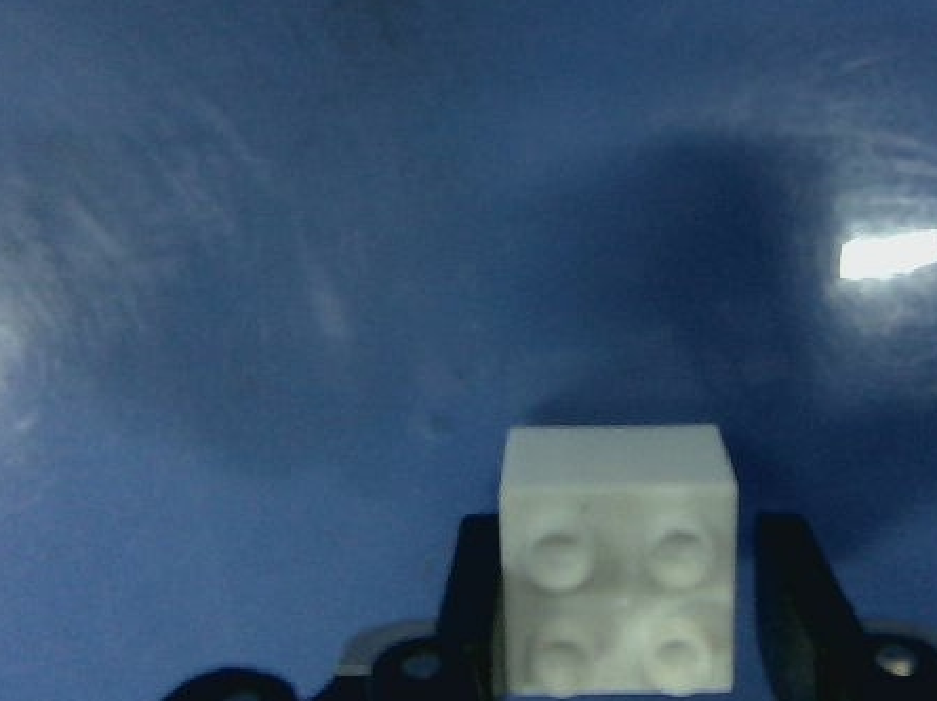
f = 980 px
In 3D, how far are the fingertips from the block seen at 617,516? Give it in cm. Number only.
3
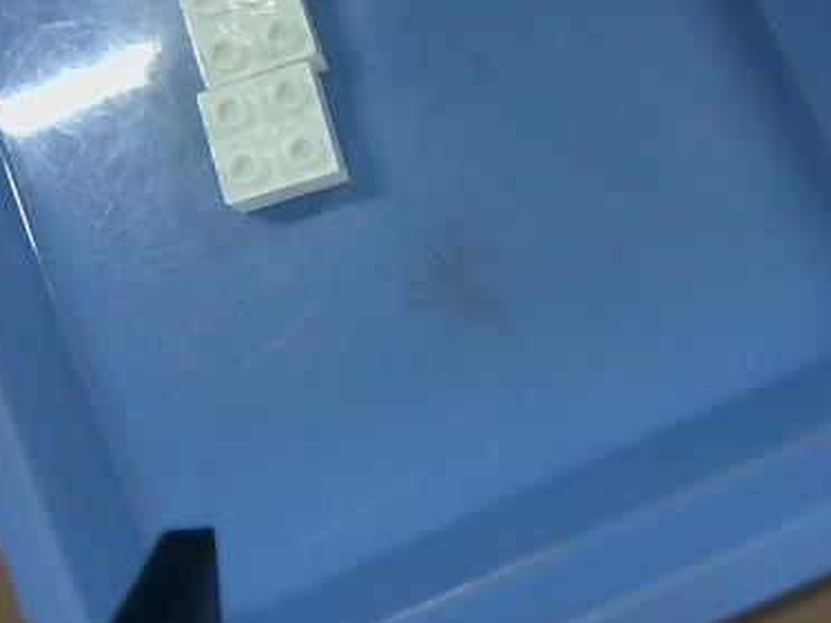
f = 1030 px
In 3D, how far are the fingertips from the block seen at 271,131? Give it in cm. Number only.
15
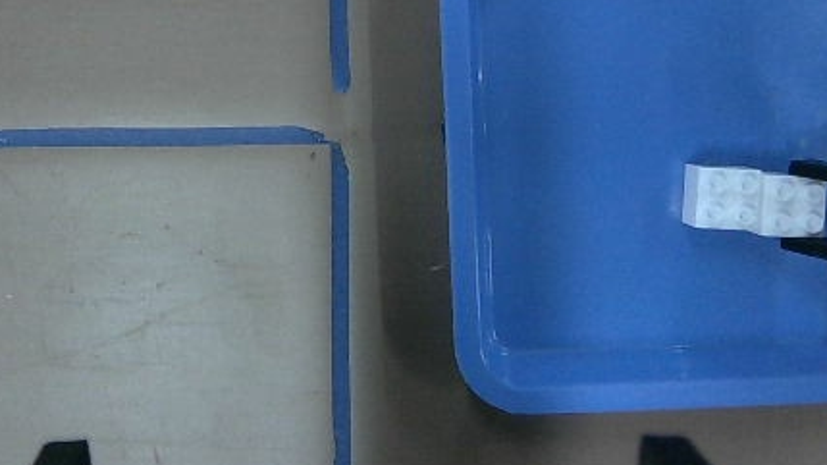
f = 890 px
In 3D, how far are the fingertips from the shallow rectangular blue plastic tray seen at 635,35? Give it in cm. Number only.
38
